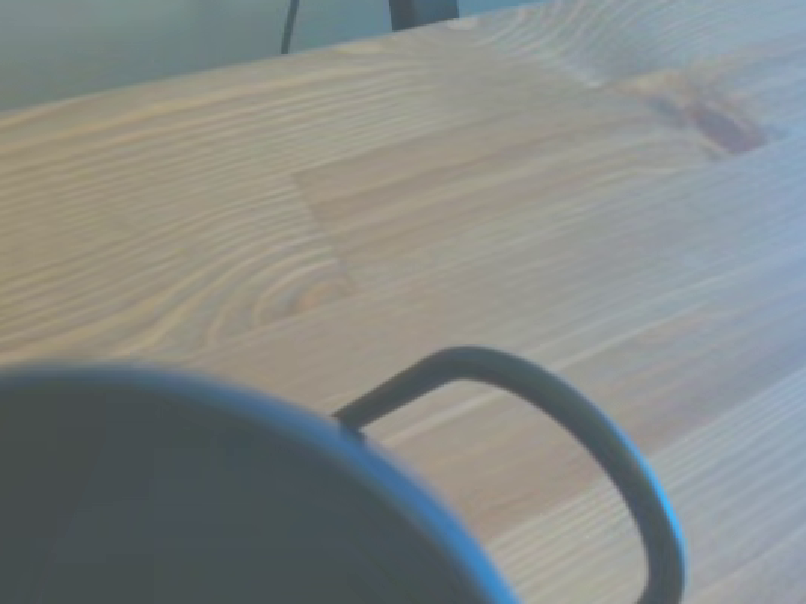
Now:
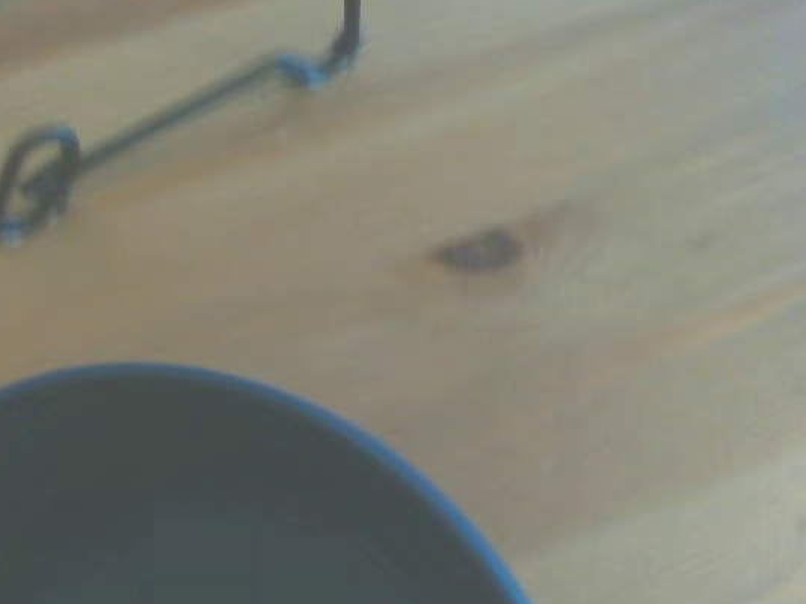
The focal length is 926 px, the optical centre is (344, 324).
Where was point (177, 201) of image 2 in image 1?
out of view
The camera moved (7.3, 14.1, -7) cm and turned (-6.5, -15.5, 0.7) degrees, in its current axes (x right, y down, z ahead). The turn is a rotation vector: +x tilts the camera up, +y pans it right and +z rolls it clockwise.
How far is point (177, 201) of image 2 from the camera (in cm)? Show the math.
Match in image 1: out of view, so can't triangulate
Depth by eye ≈ 28.5 cm
